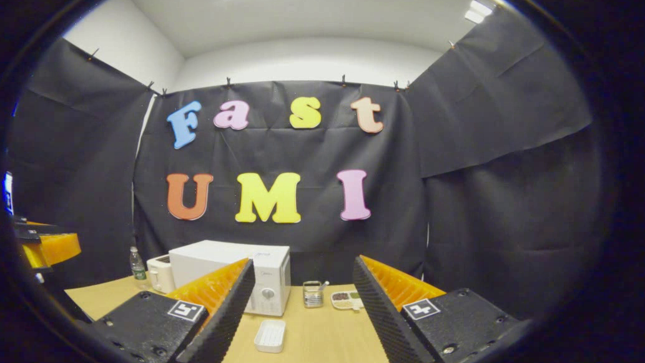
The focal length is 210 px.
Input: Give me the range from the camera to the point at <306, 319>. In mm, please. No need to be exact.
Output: ~543 millimetres
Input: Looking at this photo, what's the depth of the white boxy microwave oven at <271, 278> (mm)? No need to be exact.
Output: ~560 millimetres
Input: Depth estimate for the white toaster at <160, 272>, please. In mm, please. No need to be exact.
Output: ~458 millimetres
